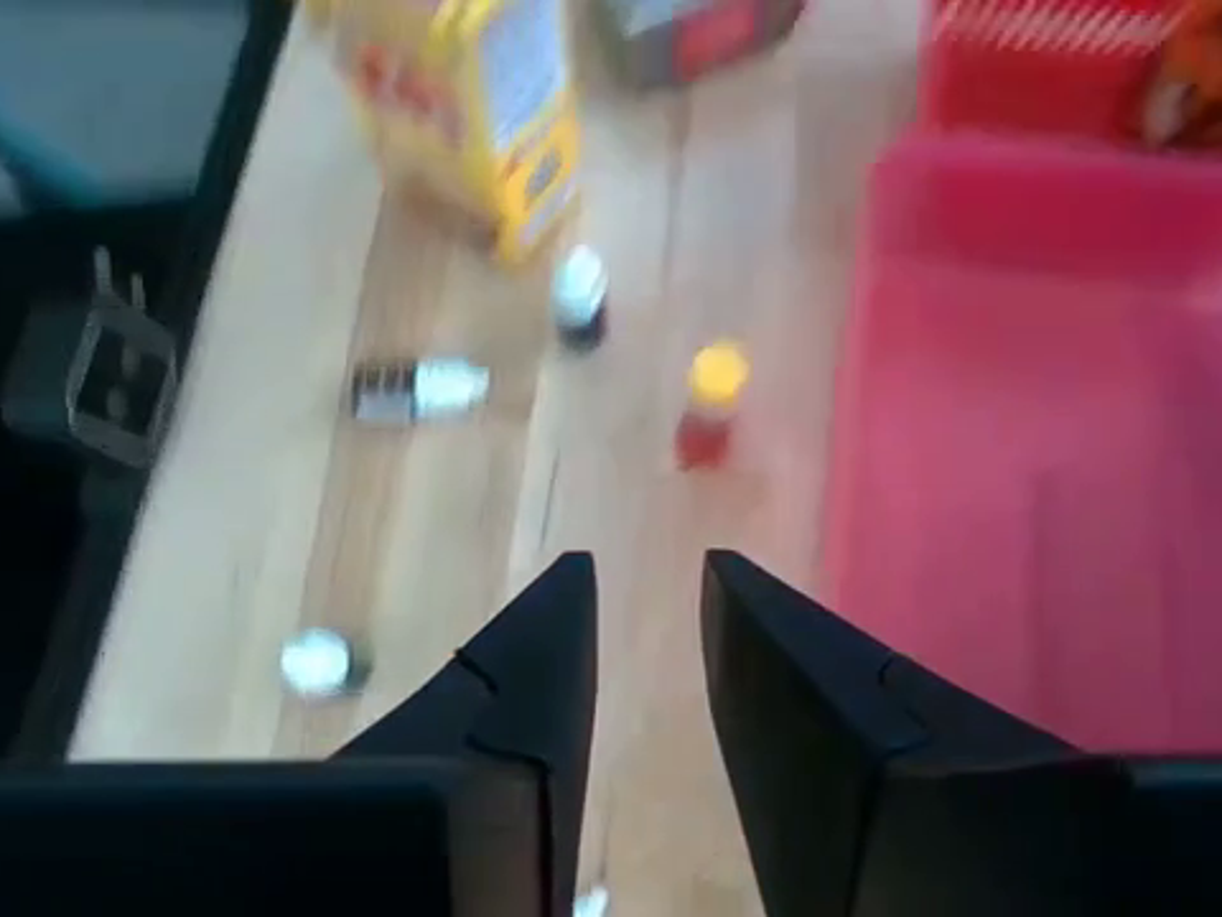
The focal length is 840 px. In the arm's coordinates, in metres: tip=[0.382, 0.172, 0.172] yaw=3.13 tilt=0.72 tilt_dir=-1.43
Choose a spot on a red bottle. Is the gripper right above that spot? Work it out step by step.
Red bottle: at (711, 406)
Spot straight below the gripper: (689, 693)
Gap right in the image: about 0.010 m
Gap up in the image: about 0.081 m
Image right, in the arm's axes = (cos(yaw), sin(yaw)) = (cos(3.13), sin(3.13)) = (-1.000, 0.012)
Image up, in the arm's axes = (-sin(yaw), cos(yaw)) = (-0.012, -1.000)
Move = gap right * image right + gap up * image up = 0.010 * (-1.000, 0.012) + 0.081 * (-0.012, -1.000) = (-0.011, -0.081) m
New position = tip + move = (0.382, 0.172) + (-0.011, -0.081) = (0.371, 0.091) m
Length of the move = sqrt((-0.011)^2 + (-0.081)^2) = 0.082 m
Lined up (within 0.02 m)? 0.082 >= 0.02, so no
